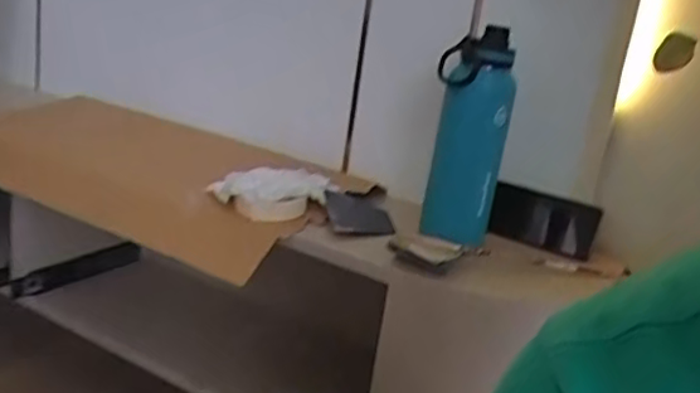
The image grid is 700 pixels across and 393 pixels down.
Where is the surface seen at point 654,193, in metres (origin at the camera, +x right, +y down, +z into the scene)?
(0.411, -0.004, 0.963)

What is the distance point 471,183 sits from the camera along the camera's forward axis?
0.931m

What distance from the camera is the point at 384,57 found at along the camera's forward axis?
1225 millimetres

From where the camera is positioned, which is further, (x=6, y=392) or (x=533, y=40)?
(x=6, y=392)

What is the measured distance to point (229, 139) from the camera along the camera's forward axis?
132.2cm

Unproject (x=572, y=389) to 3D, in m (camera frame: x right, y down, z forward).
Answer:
(0.066, 0.057, 0.212)

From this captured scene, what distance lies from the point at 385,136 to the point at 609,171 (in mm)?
416

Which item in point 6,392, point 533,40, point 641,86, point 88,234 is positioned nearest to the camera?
point 533,40

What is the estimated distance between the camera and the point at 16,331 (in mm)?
1388

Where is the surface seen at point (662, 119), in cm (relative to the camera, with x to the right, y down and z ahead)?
(42.9, -10.6, 97.8)

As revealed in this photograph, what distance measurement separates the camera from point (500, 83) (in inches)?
35.81

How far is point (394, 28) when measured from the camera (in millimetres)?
1241

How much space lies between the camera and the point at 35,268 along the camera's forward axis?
1285mm

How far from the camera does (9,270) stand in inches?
49.65

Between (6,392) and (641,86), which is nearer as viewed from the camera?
(641,86)

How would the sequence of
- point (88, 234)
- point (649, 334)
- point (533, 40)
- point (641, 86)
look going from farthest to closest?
point (88, 234) → point (641, 86) → point (533, 40) → point (649, 334)

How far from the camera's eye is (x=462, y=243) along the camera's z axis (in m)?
0.918

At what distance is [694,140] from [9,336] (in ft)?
4.134

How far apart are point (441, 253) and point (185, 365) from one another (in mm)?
394

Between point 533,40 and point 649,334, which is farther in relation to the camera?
point 533,40

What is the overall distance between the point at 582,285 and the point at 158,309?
1.800 ft

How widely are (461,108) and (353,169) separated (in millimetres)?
333

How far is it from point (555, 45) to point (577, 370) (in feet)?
2.640
